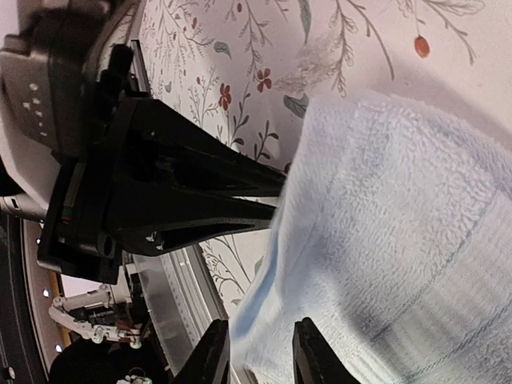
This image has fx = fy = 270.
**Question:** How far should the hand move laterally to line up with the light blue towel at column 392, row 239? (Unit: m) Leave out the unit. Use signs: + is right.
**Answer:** 0.047

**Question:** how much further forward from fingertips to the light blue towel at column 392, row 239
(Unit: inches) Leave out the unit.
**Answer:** 0.4

